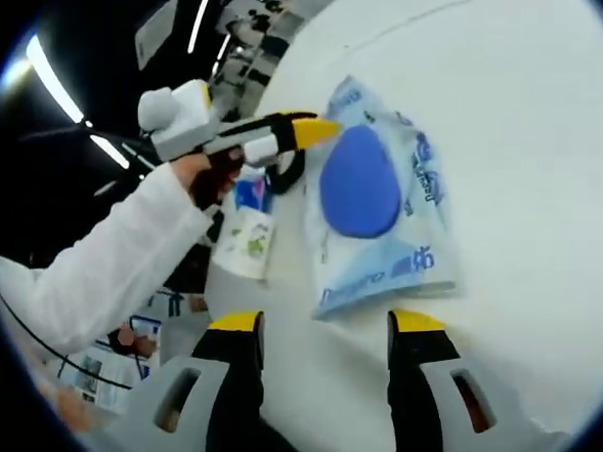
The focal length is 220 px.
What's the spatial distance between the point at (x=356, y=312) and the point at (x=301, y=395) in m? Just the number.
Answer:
0.117
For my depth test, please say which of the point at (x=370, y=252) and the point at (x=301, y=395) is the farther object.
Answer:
point at (x=301, y=395)
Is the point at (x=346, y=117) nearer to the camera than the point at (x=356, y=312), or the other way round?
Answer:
point at (x=356, y=312)
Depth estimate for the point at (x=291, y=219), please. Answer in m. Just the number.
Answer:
0.264
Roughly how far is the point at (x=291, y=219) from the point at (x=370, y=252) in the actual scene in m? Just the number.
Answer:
0.139
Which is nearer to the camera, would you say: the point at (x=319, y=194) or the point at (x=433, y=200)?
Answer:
point at (x=433, y=200)
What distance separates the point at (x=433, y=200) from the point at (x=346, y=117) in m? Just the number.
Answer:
0.134
